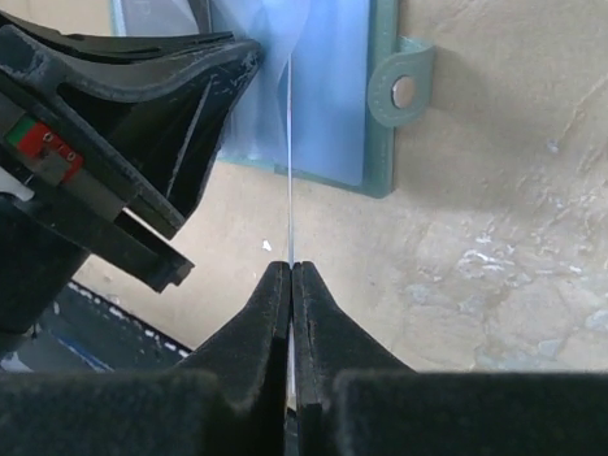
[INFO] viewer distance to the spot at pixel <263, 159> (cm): 25.6
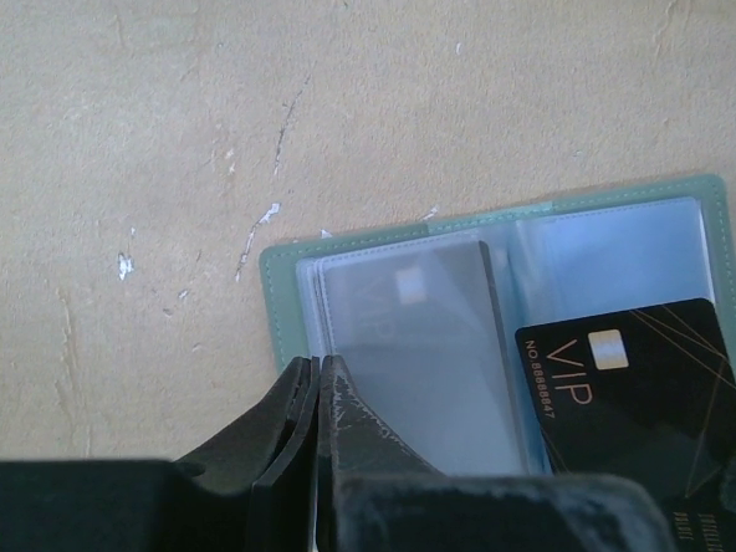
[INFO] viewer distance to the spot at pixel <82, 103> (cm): 18.3
